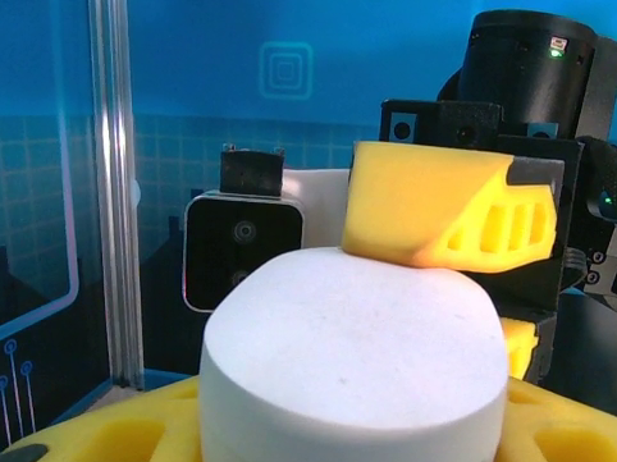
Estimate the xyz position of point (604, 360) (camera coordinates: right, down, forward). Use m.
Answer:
(0.399, 0.175, 0.643)

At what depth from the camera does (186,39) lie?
70.2cm

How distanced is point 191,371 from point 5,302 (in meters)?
0.305

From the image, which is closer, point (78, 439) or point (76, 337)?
point (78, 439)

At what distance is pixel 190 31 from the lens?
0.697 m

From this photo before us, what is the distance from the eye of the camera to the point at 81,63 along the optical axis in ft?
2.281

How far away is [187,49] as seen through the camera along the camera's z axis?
2.312 ft

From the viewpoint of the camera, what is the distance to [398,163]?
102 mm

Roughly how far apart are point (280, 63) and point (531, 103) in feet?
1.711

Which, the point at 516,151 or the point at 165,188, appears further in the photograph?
the point at 165,188

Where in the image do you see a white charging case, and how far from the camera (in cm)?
[355,384], 5.2 cm

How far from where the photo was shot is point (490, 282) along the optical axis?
5.94 inches

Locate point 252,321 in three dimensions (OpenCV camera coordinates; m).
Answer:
(-0.007, 0.011, 0.064)

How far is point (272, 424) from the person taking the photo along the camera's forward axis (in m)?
0.049

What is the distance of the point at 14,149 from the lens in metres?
0.614

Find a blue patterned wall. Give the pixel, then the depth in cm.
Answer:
(259, 13), 66.7 cm

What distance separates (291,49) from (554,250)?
0.590 m

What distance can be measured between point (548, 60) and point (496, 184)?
0.443 feet

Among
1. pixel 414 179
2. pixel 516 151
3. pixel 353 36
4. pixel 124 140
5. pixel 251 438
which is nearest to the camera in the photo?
pixel 251 438
